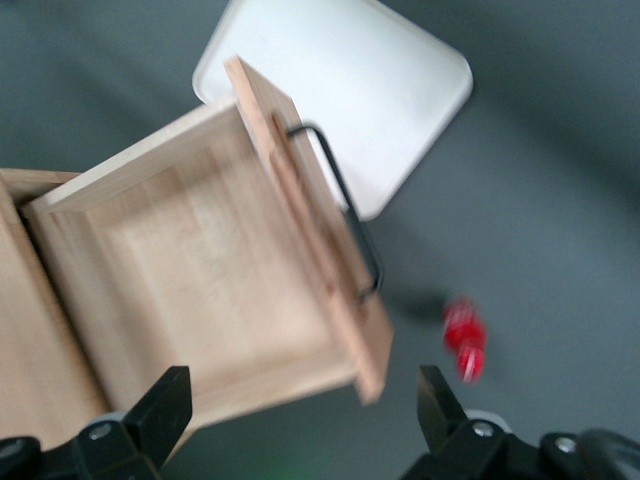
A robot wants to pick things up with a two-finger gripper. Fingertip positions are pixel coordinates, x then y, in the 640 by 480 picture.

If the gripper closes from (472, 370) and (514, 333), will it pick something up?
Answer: No

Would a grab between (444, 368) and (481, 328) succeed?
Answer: Yes

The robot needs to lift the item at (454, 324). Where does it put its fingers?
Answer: [[444, 355], [491, 341]]

